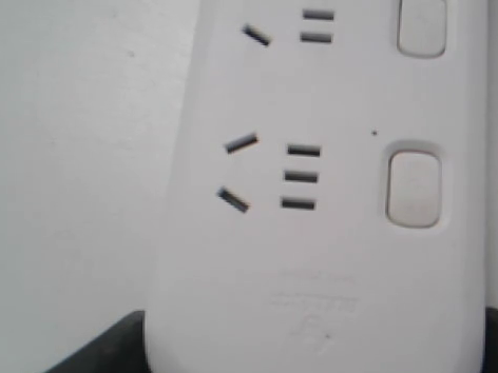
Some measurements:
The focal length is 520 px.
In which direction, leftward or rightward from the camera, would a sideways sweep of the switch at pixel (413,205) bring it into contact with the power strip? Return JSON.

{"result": "leftward"}

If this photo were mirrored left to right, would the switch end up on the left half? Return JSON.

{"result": "yes"}

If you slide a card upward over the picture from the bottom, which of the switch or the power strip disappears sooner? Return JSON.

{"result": "the power strip"}

